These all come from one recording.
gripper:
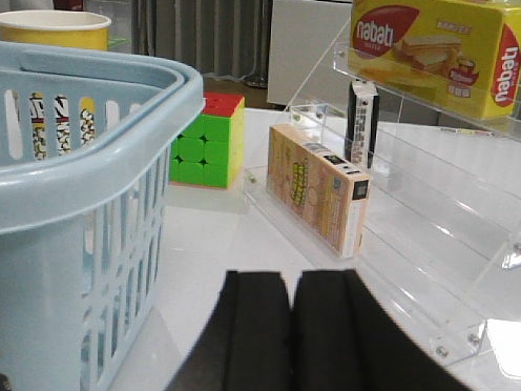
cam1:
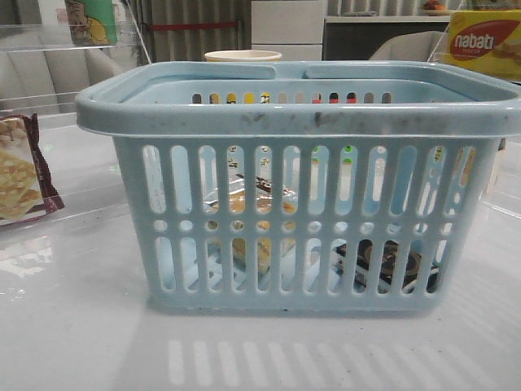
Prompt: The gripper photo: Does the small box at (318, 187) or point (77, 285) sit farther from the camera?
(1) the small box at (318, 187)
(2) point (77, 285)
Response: 1

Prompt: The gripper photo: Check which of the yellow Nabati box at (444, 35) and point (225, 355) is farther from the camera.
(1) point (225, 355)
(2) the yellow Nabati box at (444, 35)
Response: 2

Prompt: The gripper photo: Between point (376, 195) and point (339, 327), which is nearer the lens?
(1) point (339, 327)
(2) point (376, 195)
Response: 1

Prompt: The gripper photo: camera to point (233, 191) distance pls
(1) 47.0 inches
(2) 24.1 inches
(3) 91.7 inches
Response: 2

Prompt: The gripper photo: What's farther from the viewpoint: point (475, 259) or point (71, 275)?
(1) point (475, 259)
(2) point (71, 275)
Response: 1

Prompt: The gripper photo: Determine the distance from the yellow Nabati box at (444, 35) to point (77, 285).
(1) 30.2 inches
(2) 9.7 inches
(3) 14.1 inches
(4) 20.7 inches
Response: 3

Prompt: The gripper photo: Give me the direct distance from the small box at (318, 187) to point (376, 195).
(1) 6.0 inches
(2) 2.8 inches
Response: 1

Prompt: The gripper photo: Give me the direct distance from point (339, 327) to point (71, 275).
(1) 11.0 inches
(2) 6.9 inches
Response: 2

